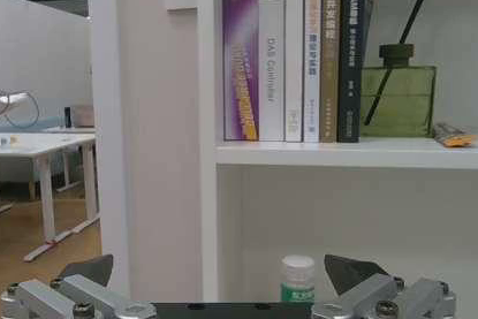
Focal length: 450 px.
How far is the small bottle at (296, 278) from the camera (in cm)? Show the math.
True span ≈ 3.7 cm
Edges: (282, 278), (313, 278)
Span in pixels = 313 − 282 = 31 px
Depth = focal length × true span / span in pixels = 450 × 3.7 / 31 = 53.7 cm
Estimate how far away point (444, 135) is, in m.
0.525
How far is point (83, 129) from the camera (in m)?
4.357
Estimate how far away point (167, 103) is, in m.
0.780
